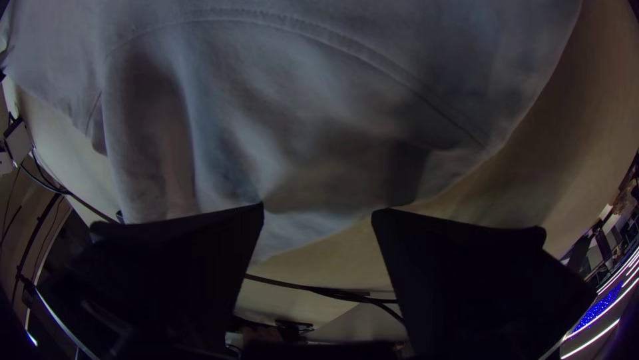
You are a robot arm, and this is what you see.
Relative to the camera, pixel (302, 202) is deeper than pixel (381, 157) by 20 millimetres.
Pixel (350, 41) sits 63 millimetres from the camera.
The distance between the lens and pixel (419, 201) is 103 millimetres.
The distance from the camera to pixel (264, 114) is 81 millimetres.
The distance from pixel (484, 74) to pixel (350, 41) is 48 millimetres.
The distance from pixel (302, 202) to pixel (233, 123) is 50 millimetres.
